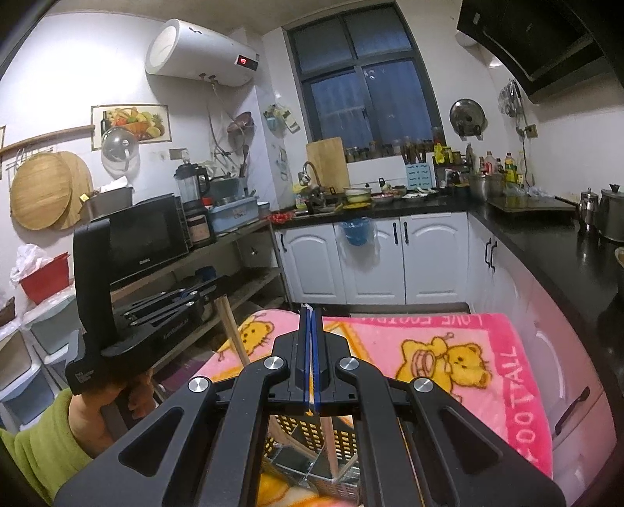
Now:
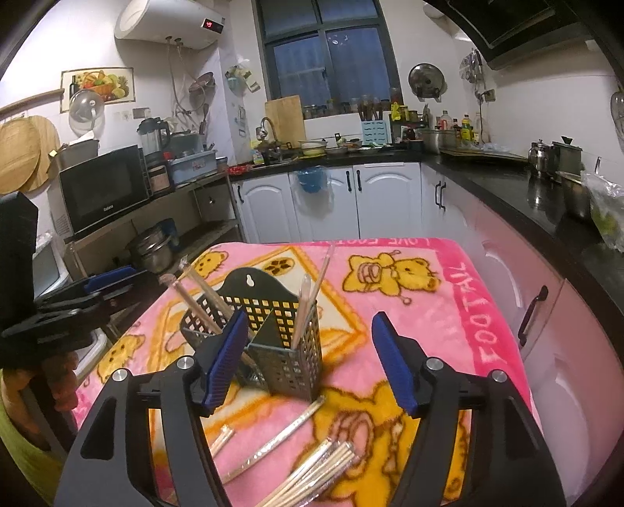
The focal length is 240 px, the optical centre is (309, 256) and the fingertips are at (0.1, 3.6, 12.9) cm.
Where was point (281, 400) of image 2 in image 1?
[329, 501]
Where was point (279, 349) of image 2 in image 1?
[328, 479]
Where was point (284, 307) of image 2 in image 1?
[343, 434]
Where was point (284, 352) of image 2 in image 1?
[332, 481]
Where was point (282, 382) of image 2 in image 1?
[333, 492]
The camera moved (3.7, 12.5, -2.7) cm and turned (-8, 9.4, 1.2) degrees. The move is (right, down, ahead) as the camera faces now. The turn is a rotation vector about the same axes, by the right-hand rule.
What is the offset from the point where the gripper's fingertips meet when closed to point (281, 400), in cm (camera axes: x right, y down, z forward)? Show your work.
In image 1: (329, 501)
Lens distortion: too large to triangulate
Depth ≈ 28.2 cm
Right of the camera ≈ -3.8 cm
Down from the camera ≈ 19.7 cm
From the fingertips = (right, down, depth) - fingertips = (-3.8, 19.7, 28.2) - (0.1, 3.6, 12.9) = (-3.9, 16.1, 15.3) cm
Between the fingers? no
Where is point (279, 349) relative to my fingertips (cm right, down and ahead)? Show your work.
In image 1: (328, 479)
Lens distortion: too large to triangulate
Depth ≈ 23.8 cm
Right of the camera ≈ -3.1 cm
Down from the camera ≈ 9.8 cm
From the fingertips = (right, down, depth) - fingertips = (-3.1, 9.8, 23.8) - (0.1, 3.6, 12.9) = (-3.2, 6.2, 10.9) cm
Between the fingers? no
